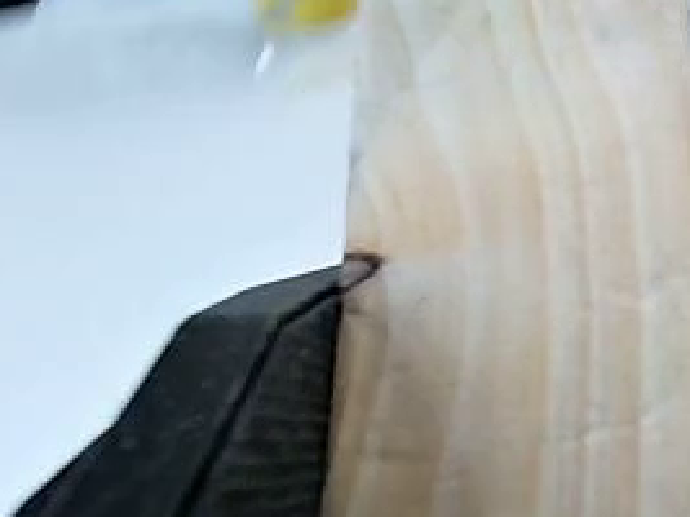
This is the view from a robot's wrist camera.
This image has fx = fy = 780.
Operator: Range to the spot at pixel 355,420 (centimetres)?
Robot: 8.4 cm
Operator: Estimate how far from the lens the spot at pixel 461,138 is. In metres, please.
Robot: 0.091 m
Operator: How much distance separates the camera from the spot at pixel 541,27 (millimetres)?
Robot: 91 mm
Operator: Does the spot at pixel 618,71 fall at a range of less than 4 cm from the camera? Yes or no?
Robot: no
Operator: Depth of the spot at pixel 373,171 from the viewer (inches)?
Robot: 3.7 in
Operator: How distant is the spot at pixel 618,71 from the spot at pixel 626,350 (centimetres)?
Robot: 3.3 cm
